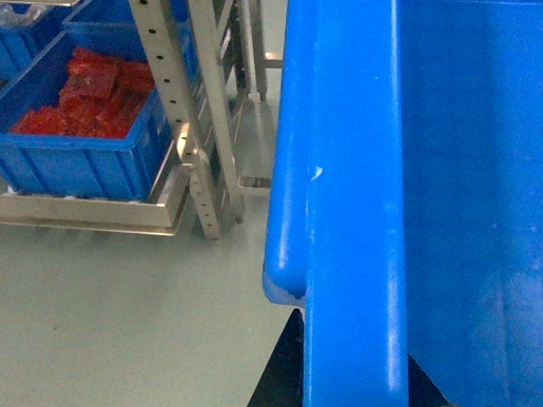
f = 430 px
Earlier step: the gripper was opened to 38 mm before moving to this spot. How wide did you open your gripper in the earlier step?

38 mm

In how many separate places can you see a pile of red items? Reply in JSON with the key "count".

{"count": 1}

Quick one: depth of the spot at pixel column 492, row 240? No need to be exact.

Depth: 225 mm.

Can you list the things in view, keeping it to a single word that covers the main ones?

Containers

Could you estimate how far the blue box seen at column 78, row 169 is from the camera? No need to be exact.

Maybe 931 mm.

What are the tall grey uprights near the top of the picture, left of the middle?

They are parts of a metal frame or rack standing on the floor.

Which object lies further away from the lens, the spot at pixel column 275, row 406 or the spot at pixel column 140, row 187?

The spot at pixel column 140, row 187, it's more distant.

